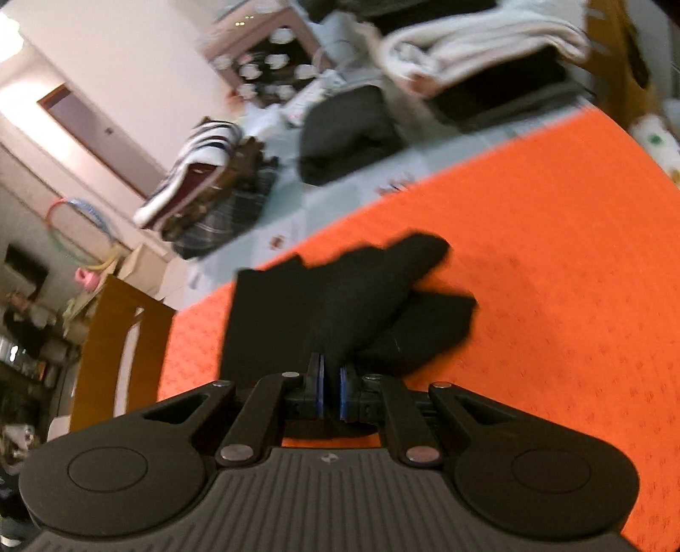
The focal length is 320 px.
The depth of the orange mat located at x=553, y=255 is 9.9 in.
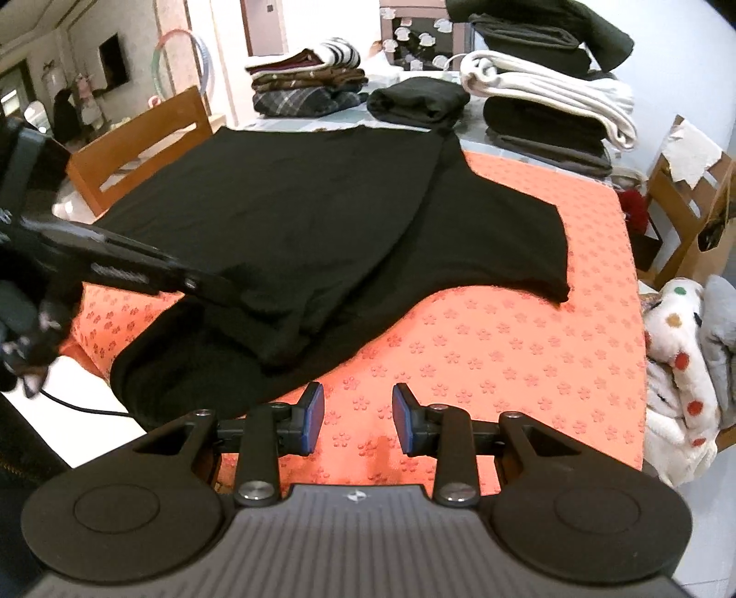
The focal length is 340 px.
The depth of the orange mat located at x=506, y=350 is 9.9 in.
